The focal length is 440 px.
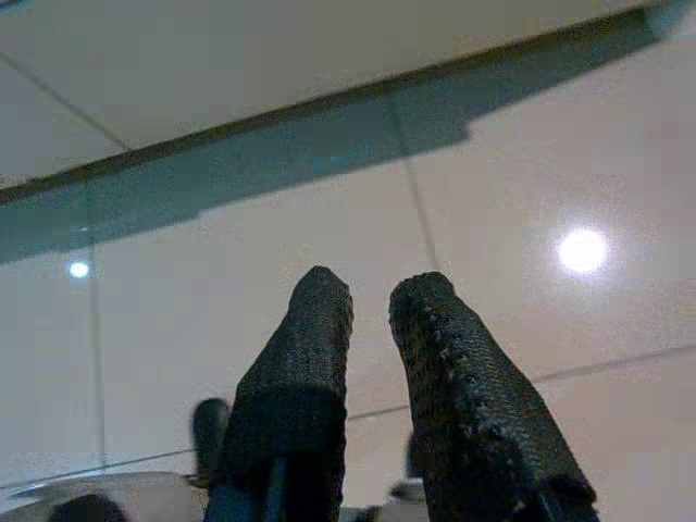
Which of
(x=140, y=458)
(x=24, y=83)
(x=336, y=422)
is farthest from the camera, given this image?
(x=140, y=458)

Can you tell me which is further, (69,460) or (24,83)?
(69,460)

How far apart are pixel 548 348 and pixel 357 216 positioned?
0.349 metres

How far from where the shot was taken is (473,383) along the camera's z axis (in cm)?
6.3

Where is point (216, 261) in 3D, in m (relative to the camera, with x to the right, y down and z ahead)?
(-0.217, 0.009, 0.728)

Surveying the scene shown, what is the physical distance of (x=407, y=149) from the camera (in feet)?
2.390

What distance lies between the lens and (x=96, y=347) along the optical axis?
72.7 cm

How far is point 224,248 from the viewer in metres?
0.732

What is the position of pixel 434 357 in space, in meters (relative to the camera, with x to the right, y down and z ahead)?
(0.014, 0.017, 0.072)

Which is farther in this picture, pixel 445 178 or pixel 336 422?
pixel 445 178

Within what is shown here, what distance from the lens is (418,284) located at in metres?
0.093

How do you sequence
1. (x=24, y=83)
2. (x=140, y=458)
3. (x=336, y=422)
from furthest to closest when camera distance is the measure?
(x=140, y=458) > (x=24, y=83) > (x=336, y=422)

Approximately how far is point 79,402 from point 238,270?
0.333 metres

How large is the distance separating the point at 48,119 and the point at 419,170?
0.553 metres

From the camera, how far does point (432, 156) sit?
720 mm

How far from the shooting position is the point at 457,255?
0.680 meters

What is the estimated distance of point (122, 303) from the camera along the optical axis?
2.420 ft

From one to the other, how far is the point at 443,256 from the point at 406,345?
60.8 centimetres

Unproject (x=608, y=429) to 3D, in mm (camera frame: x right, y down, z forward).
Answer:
(361, 240, 609)

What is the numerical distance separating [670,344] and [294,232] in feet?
1.890

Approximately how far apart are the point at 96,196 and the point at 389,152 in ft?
1.752

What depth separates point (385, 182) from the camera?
72.1 cm
